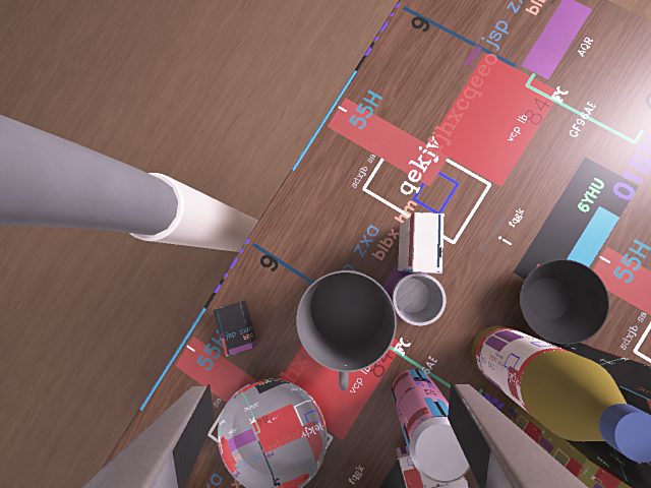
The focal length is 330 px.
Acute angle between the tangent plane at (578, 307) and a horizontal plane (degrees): 50
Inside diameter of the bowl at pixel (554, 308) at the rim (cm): 9.1
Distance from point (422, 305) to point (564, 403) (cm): 17.5
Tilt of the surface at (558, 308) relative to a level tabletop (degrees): 0
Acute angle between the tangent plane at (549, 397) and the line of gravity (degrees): 27
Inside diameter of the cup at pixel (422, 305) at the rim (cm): 5.1
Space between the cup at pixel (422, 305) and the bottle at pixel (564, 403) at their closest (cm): 6.4
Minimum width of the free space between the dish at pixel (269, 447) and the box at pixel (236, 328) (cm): 3.8
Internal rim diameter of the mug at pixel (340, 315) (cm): 9.3
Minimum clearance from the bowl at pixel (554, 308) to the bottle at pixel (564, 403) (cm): 0.8
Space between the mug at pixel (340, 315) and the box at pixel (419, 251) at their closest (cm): 3.1
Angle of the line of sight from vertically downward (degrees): 6
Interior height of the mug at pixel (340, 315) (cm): 9.4
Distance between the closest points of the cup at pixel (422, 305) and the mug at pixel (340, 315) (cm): 0.5
